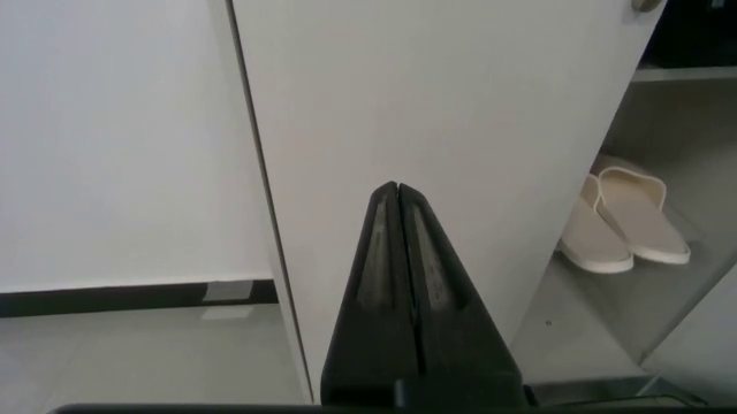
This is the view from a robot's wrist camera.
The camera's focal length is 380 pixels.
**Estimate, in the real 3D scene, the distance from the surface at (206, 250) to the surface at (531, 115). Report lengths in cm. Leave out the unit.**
63.9

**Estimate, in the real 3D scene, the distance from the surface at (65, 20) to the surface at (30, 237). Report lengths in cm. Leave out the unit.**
44.2

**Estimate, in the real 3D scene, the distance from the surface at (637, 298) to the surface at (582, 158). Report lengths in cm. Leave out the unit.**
39.6

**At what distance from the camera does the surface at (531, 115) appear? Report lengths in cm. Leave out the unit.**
32.8

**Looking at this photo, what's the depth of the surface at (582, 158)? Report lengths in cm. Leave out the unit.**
36.0

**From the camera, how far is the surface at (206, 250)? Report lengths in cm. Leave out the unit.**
73.9

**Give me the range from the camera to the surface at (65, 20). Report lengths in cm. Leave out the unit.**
47.2

